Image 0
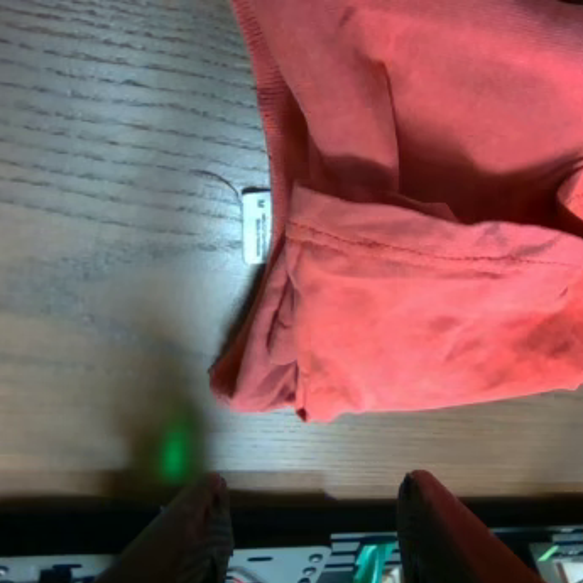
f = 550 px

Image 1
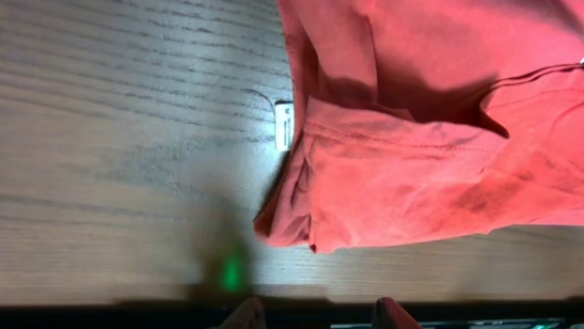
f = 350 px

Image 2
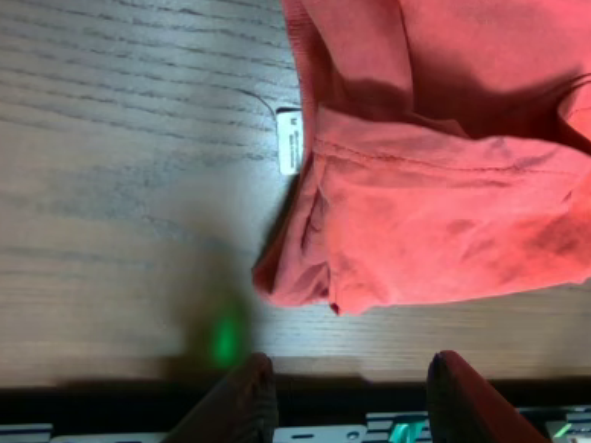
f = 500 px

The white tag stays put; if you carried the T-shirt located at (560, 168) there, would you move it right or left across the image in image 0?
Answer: left
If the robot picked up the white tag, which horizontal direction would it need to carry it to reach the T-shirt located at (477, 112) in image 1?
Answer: right
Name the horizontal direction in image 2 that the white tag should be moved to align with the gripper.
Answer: right
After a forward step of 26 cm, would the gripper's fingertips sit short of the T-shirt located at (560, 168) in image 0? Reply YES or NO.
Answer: NO
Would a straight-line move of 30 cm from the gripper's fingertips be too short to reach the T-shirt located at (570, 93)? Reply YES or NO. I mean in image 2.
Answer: NO
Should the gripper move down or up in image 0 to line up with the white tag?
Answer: up
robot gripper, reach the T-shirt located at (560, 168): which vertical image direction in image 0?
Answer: up
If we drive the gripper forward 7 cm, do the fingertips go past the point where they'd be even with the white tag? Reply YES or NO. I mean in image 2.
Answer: NO
